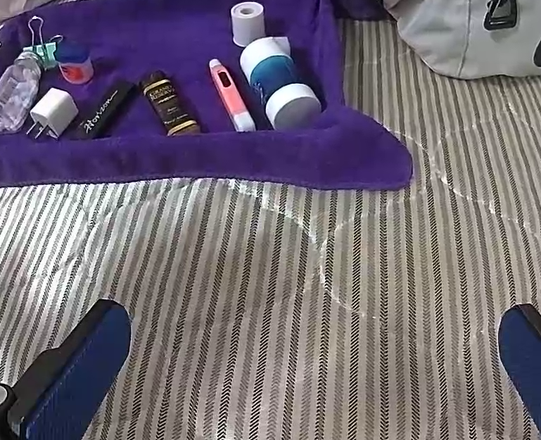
Input: Find the distance between pixel 513,254 and the camera.
Output: 9.5 inches
Input: Find the distance between pixel 218,212 and the camera.
Output: 10.8 inches
Input: which is nearer, pixel 449,130 or pixel 276,140
Output: pixel 276,140
Input: What's the camera depth reading for pixel 455,39?
Output: 11.4 inches
Input: Depth-wise, pixel 146,227 or pixel 39,65: which comes first?
Output: pixel 146,227
Input: Can you measure pixel 449,130 to pixel 513,254?
Output: 4.3 inches
Input: Please give distance of pixel 455,39 from pixel 39,65.
Output: 14.4 inches
